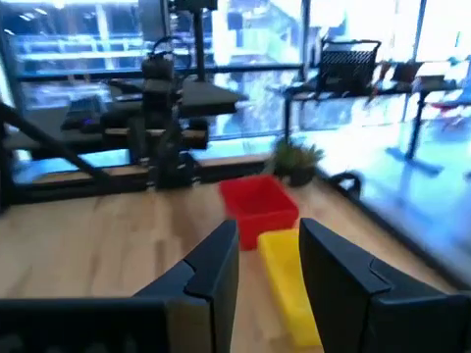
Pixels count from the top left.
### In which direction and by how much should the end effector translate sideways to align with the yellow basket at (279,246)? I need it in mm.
right by 43 millimetres

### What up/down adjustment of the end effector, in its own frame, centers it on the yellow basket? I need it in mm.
down by 204 millimetres

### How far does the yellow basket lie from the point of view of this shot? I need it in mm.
approximately 468 millimetres

